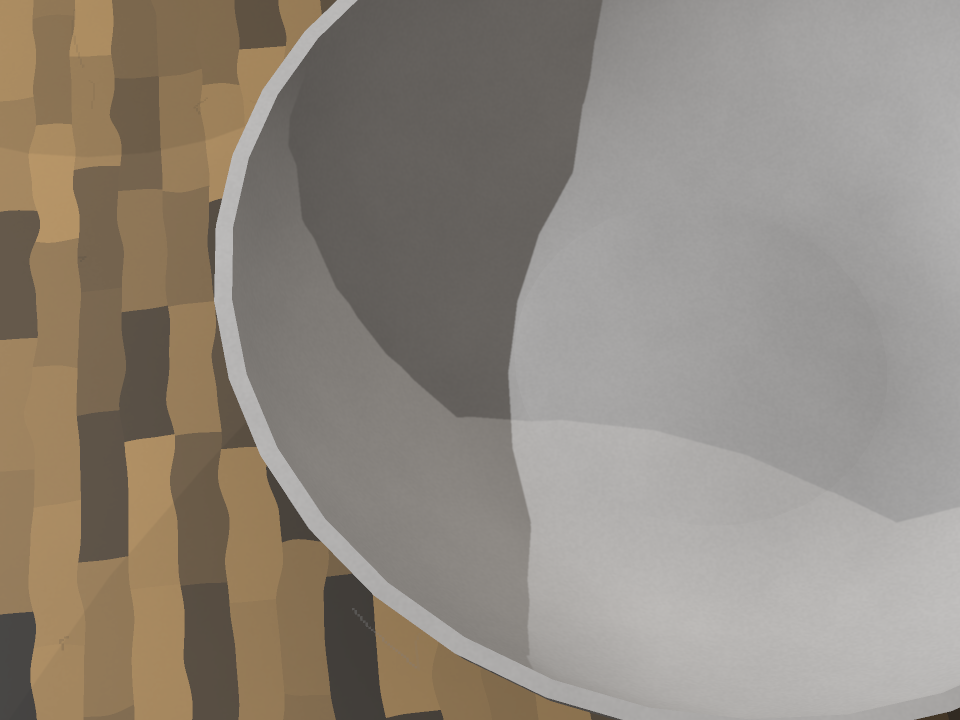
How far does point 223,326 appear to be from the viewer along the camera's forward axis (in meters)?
0.30

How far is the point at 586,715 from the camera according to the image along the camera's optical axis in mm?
311

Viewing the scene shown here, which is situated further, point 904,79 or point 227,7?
point 227,7

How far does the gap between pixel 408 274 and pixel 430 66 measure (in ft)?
0.14

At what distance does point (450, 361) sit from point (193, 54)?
96 millimetres

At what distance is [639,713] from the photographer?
0.875 ft

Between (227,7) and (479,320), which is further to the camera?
(227,7)

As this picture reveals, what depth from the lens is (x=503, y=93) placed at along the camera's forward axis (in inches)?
14.18

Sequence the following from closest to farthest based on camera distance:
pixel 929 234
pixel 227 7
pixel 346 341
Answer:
pixel 346 341 → pixel 929 234 → pixel 227 7

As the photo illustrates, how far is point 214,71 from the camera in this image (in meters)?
0.38

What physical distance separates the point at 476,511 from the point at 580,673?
0.04 meters

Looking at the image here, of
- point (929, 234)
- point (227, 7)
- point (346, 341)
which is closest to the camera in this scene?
point (346, 341)

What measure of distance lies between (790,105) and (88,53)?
0.15m

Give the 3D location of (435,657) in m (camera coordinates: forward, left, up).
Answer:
(0.316, 0.008, -0.052)

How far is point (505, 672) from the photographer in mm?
270

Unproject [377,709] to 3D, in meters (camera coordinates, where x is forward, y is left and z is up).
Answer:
(0.311, 0.018, -0.060)

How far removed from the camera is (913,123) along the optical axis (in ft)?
1.18

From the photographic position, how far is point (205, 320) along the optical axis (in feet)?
1.15

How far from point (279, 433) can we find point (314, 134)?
0.07 m

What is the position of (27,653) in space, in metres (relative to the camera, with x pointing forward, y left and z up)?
(0.315, 0.079, -0.051)

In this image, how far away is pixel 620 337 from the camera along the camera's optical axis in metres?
0.34

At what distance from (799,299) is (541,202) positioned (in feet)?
0.18
